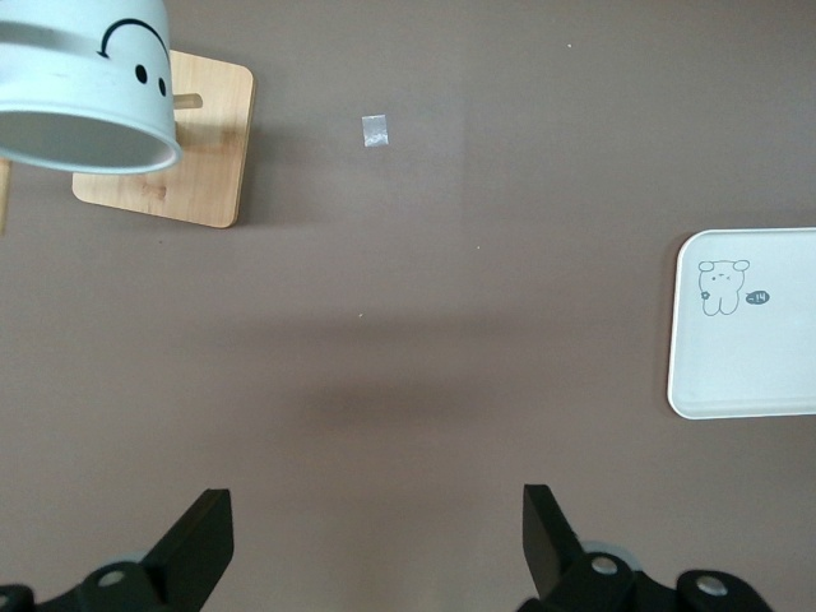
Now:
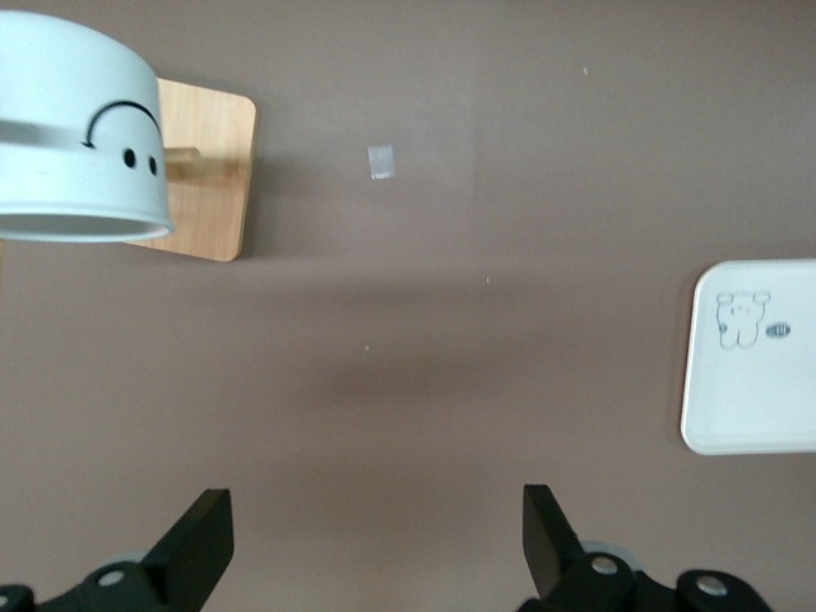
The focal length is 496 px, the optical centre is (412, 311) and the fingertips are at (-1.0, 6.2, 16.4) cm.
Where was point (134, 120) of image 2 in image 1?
[146, 40]
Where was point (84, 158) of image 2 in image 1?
[99, 67]
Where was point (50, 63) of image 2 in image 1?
out of view
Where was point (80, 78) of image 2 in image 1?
out of view
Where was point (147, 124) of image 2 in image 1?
[158, 47]
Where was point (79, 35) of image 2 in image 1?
out of view
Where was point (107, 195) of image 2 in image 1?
[120, 104]
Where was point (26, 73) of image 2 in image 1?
out of view
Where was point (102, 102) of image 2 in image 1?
[118, 18]
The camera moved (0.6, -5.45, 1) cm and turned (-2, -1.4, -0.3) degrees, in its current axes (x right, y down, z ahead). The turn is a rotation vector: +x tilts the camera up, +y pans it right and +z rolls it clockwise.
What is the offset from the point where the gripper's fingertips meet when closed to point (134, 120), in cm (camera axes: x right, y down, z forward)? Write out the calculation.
In image 1: (146, 40)
Lens distortion: small
Without the rotation = (146, 40) rotated by (2, 1.4, 0.3) degrees = (158, 19)
Shift in y = 19 - 120 = -101 px
Pixels from centre = 19 - 311 = -292 px
Depth = (focal length * move down - pixels from centre * move ahead) / shift = (496 * (-5.45) - (-292) * 1) / (-101) = (-2703.2 - (-292)) / (-101) = -2411.2 / (-101) = 23.9 cm
Right of the camera: about -13.6 cm
Down from the camera: about -9.3 cm
Offset = (right, down, depth) - fingertips = (-13.6, -9.3, 23.9) - (-1.0, 6.2, 16.4) = (-12.6, -15.5, 7.5) cm
Would closing now pinch that exact spot? no
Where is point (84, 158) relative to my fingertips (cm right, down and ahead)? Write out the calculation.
In image 1: (99, 67)
Lens distortion: small
Without the rotation = (99, 67) rotated by (2, 1.4, 0.3) degrees = (112, 47)
Shift in y = 47 - 158 = -111 px
Pixels from centre = 47 - 311 = -264 px
Depth = (focal length * move down - pixels from centre * move ahead) / shift = (496 * (-5.45) - (-264) * 1) / (-111) = (-2703.2 - (-264)) / (-111) = -2439.2 / (-111) = 22.0 cm
Right of the camera: about -14.7 cm
Down from the camera: about -6.9 cm
Offset = (right, down, depth) - fingertips = (-14.7, -6.9, 22.0) - (-1.0, 6.2, 16.4) = (-13.7, -13.1, 5.6) cm
Would closing now pinch that exact spot? no
